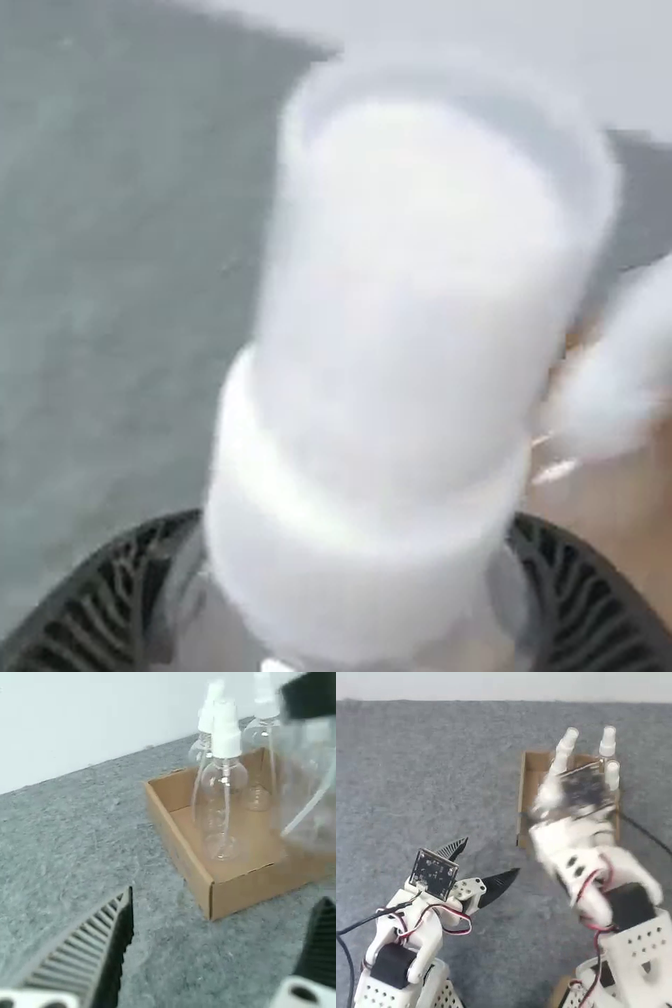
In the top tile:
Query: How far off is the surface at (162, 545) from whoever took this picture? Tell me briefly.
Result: Roughly 10.7 centimetres.
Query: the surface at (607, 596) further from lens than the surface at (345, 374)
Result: Yes.
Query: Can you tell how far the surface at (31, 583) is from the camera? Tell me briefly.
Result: 32.8 centimetres.
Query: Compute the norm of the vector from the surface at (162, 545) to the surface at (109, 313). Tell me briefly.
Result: About 30.7 centimetres apart.
